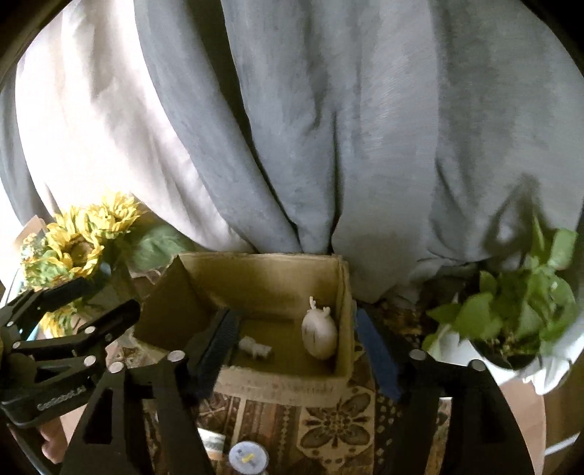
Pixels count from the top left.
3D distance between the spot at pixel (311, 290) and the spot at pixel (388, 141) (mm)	212
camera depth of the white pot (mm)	174
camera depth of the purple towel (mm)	Not found.
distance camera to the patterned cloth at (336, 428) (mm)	228
